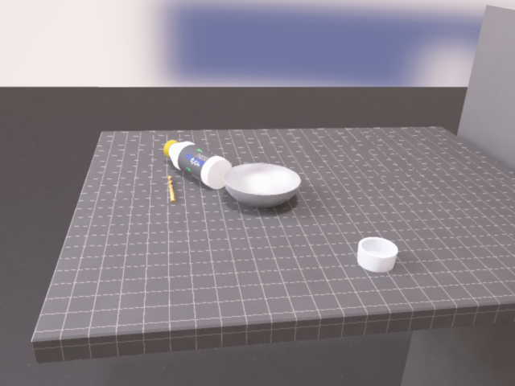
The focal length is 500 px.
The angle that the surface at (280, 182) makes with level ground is 46°.
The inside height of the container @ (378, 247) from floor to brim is 0.7 inches.
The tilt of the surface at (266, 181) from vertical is 49°.
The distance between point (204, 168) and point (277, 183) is 4.4 inches.
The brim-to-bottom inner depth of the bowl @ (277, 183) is 1.4 inches.
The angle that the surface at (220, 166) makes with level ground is 90°.
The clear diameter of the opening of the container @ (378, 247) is 1.5 inches.
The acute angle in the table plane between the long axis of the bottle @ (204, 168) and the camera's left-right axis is 49°.
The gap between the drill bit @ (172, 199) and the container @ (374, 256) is 10.6 inches.
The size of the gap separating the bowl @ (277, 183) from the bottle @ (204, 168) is 0.5 inches.
